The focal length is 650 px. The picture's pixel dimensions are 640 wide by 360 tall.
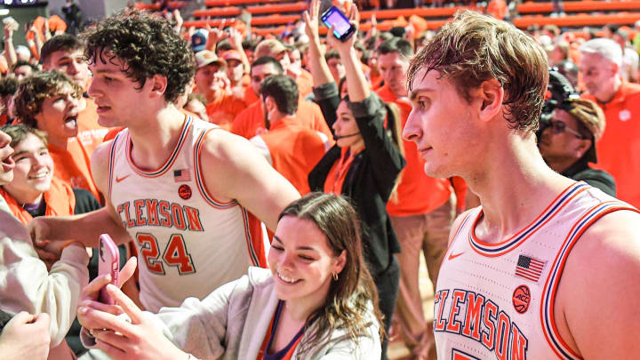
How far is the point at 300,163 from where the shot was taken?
429cm

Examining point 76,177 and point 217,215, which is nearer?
point 217,215

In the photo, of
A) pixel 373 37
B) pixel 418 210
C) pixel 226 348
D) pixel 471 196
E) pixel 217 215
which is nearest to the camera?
pixel 226 348

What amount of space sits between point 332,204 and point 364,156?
59.4 inches

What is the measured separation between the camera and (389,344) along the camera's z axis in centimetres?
455

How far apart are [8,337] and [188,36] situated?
995cm

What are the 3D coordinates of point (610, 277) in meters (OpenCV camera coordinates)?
(0.49, 0.17, 1.10)

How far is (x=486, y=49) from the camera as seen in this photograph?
1.33 meters

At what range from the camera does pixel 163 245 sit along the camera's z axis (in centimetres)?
246

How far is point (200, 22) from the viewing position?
64.5ft

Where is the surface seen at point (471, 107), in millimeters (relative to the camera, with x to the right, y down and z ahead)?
(318, -153, 1359)

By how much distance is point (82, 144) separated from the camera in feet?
13.0

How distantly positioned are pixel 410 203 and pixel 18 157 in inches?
94.1

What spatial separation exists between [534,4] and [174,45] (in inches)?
724

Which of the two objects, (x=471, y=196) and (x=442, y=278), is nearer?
(x=442, y=278)

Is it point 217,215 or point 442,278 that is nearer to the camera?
point 442,278

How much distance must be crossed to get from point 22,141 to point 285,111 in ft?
7.01

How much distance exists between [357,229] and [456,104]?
3.13ft

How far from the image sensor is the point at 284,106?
461 cm

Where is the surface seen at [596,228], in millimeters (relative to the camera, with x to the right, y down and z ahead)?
(500, 88, 1169)

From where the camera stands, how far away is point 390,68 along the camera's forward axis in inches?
197

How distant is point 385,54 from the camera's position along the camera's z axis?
16.7ft

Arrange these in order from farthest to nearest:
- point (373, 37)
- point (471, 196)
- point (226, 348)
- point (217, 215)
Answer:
point (373, 37)
point (471, 196)
point (217, 215)
point (226, 348)
